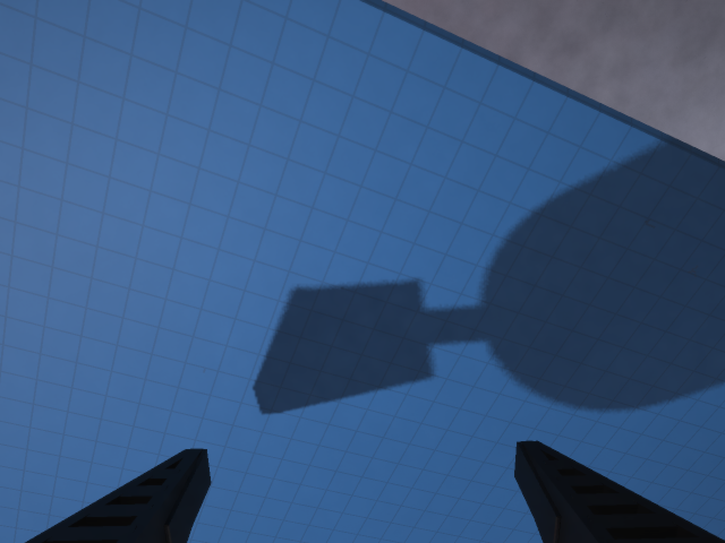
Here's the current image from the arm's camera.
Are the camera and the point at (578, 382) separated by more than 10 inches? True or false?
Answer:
False.
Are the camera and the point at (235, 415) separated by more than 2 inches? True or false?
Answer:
True.
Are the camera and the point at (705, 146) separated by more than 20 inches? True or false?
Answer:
True.
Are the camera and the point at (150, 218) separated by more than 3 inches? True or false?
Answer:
True.
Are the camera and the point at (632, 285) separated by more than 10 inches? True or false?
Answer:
False.
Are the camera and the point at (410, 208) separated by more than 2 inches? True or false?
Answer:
True.
